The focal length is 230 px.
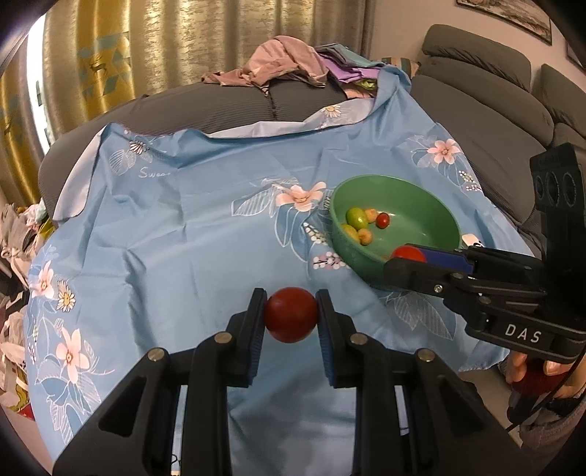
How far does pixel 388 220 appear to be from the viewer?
0.36 m

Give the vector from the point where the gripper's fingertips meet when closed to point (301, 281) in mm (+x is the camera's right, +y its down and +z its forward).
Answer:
(10, 21, 167)

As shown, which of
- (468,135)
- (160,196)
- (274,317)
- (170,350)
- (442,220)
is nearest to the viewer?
(274,317)

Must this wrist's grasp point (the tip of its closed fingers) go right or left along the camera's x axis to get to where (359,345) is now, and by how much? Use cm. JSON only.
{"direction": "right", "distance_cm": 2.4}

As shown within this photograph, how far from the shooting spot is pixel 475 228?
15.71 inches

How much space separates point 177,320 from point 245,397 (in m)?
0.13

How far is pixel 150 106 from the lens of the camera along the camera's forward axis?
0.43m

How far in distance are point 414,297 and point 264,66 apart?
0.69m

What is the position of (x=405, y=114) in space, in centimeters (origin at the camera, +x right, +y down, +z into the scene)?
(39.8, -44.6, 63.7)

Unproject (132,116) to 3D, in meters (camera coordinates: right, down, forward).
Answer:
(-0.417, -0.317, 0.405)

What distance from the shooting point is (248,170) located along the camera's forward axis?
1.609ft

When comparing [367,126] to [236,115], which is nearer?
[236,115]

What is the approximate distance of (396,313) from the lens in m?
0.26

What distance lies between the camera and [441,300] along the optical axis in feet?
0.88

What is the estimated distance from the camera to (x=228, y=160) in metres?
0.53

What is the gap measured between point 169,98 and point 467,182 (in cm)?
87.3

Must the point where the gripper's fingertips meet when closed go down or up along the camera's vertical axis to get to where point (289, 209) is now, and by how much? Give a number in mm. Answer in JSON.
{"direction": "up", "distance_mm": 81}

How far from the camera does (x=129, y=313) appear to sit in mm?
213

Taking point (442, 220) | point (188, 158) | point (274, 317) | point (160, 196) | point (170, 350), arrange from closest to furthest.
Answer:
1. point (274, 317)
2. point (170, 350)
3. point (442, 220)
4. point (160, 196)
5. point (188, 158)

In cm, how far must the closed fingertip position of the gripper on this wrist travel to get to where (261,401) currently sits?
12.3

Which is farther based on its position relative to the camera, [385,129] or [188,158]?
[385,129]

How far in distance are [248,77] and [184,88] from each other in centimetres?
19.7

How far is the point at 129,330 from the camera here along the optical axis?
0.659 ft

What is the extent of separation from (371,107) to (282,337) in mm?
742

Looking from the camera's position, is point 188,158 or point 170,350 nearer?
point 170,350

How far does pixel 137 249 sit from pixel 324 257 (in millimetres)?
287

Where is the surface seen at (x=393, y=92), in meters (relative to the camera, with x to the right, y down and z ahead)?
(0.343, -0.504, 0.593)
